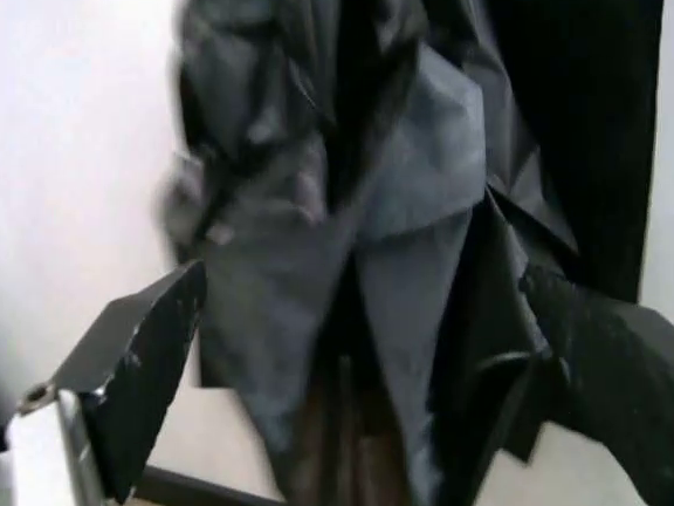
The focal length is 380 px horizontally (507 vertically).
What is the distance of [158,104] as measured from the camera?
13.96 inches

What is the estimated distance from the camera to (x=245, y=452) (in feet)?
1.411

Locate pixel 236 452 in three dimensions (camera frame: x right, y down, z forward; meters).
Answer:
(-0.118, 0.175, 0.433)

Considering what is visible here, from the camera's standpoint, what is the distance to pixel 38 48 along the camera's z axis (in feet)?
1.263

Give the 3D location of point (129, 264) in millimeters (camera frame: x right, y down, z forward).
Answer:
(-235, 9, 417)

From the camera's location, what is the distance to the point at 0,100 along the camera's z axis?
1.379 feet

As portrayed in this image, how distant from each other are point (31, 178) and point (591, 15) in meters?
0.548

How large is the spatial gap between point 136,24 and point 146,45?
0.017m

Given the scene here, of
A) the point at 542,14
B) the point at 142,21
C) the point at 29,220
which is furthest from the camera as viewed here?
the point at 29,220

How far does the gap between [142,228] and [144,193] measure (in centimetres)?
3.1

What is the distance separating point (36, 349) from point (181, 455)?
0.254 m

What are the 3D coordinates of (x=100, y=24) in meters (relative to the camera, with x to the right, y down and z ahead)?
(-0.227, -0.164, 0.354)

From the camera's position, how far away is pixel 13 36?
39.1cm

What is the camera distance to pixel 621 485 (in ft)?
0.988

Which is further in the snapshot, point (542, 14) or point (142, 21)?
point (142, 21)

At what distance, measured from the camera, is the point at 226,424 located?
42.9 cm

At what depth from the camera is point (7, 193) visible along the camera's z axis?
456 millimetres

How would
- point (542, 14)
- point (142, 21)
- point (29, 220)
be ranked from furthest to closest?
1. point (29, 220)
2. point (142, 21)
3. point (542, 14)

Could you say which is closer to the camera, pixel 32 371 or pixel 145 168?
pixel 145 168

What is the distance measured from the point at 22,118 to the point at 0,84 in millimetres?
37

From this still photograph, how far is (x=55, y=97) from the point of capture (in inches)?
15.48

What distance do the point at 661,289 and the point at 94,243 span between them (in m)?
0.527
